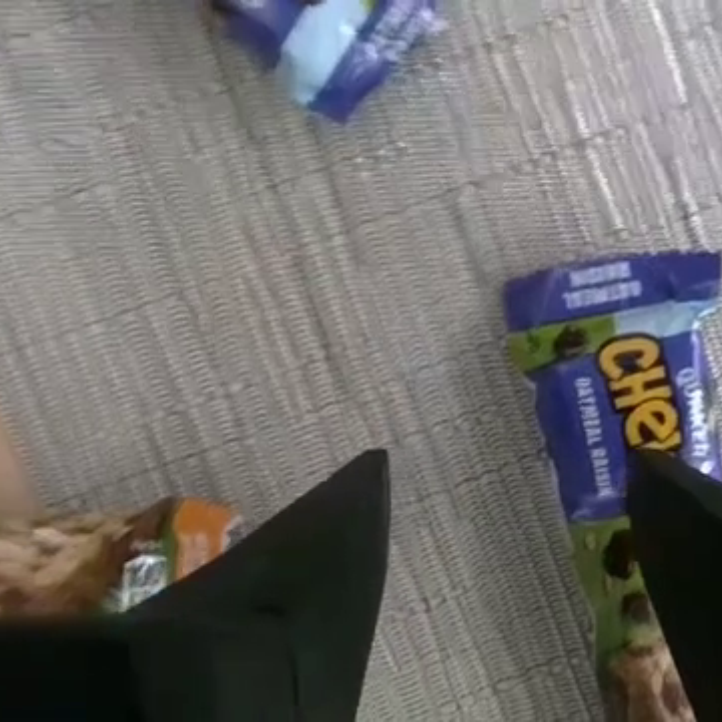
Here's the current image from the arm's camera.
(1) Which way does the blue wrapper seen at (331, 37) have to go in the picture to reach the blue-and-green bar seen at (620, 402)? Up or down?
Solution: down
(2) Relative position in the image: is the blue-and-green bar seen at (620, 402) right or left of the blue wrapper seen at (331, 37)?
Solution: right
